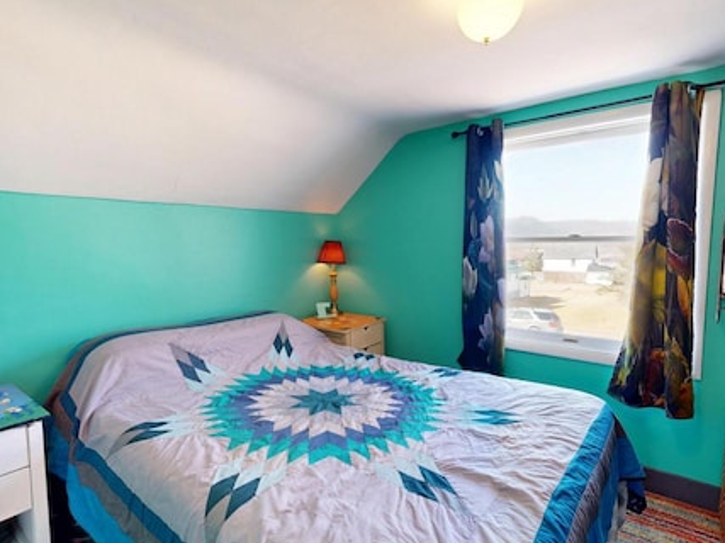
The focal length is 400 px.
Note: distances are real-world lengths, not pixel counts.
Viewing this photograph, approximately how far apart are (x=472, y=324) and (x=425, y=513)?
1855 millimetres

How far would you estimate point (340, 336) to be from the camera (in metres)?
2.95

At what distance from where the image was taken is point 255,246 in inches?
116

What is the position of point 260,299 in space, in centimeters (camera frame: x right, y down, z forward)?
(-80, 22, 298)

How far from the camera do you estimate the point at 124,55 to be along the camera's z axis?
1.54 metres

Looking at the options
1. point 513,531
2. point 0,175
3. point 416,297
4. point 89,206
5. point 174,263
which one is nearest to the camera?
point 513,531

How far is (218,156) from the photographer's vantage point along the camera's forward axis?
2340mm

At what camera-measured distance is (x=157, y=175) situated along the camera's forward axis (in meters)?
2.19

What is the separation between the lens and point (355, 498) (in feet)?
3.64

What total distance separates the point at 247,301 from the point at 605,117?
252cm

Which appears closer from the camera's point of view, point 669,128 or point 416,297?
point 669,128

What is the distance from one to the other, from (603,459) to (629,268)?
53.8 inches

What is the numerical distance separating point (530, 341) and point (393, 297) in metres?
1.05

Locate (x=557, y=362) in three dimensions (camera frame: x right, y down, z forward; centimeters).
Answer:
(121, 58, 264)

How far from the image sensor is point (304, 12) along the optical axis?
1.45 meters

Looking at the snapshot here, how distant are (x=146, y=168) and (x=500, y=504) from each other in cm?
222

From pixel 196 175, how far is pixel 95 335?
3.55 feet

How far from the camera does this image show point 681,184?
7.11 feet

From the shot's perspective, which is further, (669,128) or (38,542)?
(669,128)

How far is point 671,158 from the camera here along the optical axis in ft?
7.16

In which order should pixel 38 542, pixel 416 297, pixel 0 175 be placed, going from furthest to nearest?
pixel 416 297 → pixel 0 175 → pixel 38 542

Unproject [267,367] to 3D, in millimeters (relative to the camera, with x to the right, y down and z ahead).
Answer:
(-569, 562, 2274)

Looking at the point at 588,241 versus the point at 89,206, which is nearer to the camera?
the point at 89,206
